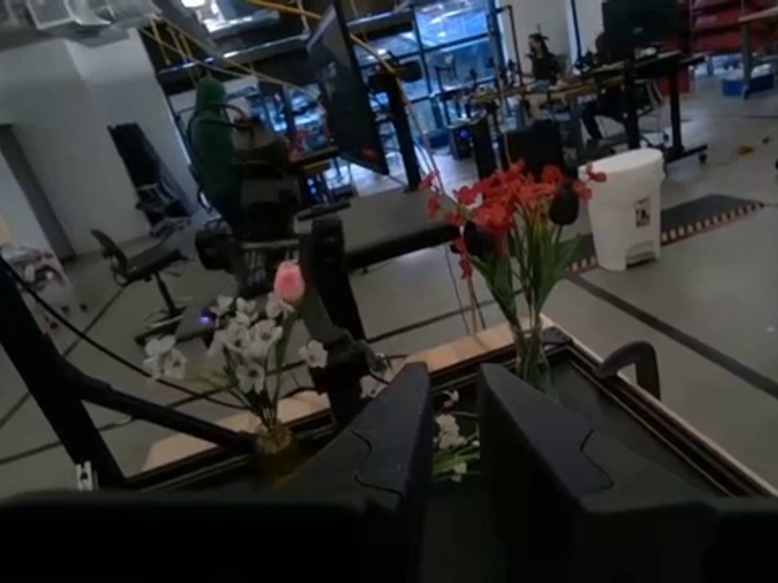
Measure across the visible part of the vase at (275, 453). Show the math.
Physical span ≈ 5.9 cm
Edge pixels: (256, 457), (301, 450)
Span in the image = √((301 - 256)² + (457 - 450)²) = 46 px
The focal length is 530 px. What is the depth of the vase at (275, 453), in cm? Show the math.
Distance from the camera = focal length × physical span / span in the image = 530 × 5.9 / 46 = 68.0 cm
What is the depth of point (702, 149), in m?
4.766
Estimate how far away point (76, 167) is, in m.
5.595
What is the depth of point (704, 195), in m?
3.886
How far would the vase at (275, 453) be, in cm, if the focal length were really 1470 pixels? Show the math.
Distance from the camera = focal length × physical span / span in the image = 1470 × 5.9 / 46 = 188.5 cm
